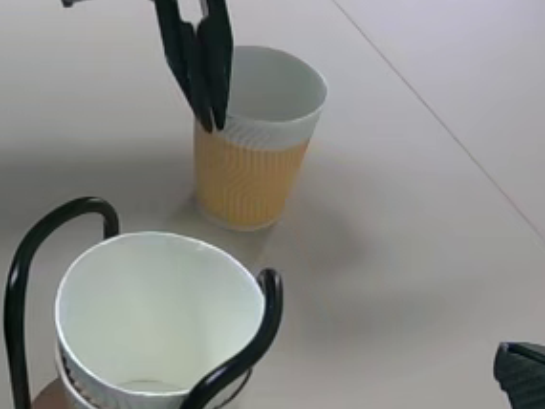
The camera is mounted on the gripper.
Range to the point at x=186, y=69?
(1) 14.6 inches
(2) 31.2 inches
1
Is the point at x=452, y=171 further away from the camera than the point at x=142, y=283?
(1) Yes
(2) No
1
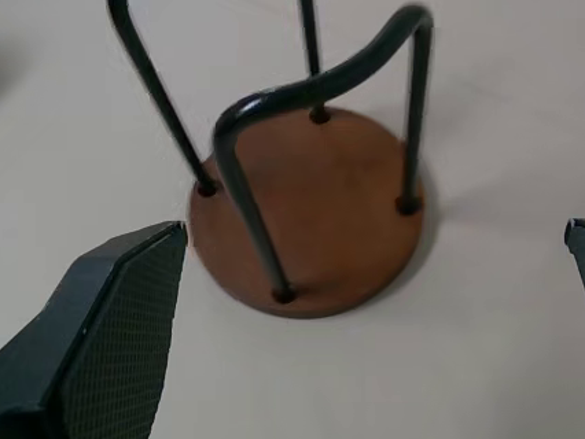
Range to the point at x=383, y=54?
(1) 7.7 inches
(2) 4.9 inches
2
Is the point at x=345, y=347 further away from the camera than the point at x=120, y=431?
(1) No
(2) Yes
2
